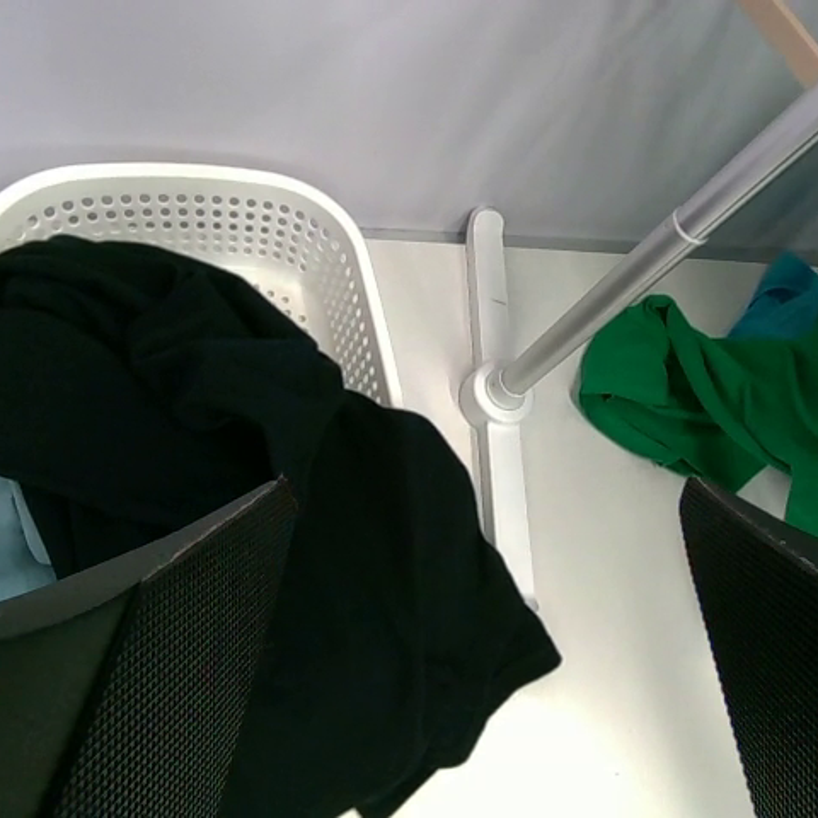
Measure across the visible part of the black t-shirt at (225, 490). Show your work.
Actual span ≈ 39.0 cm
Endpoints: (33, 242), (441, 767)
Apparent span = √((441 − 33)² + (767 − 242)²) = 665 px
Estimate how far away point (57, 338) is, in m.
0.333
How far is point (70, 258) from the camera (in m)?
0.357
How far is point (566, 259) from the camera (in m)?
0.665
